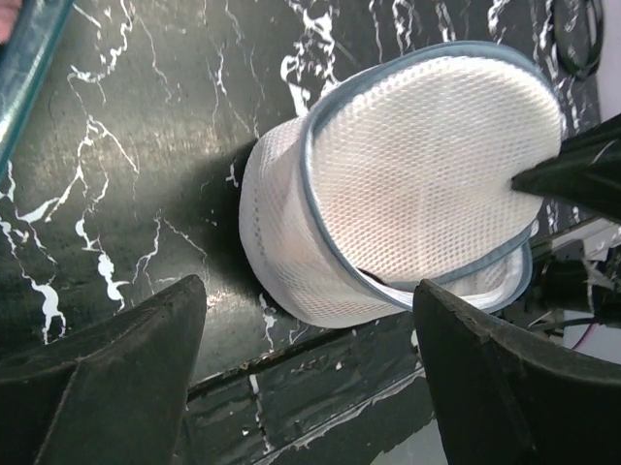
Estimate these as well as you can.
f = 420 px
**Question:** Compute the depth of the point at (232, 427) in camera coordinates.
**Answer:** 11.6 inches

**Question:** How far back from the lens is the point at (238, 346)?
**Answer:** 11.6 inches

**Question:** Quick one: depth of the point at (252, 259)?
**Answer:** 10.6 inches

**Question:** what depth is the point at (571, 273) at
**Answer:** 18.3 inches

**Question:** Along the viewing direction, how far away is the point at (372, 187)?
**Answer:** 9.8 inches

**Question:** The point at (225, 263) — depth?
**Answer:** 11.5 inches

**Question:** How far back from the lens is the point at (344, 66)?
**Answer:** 13.9 inches

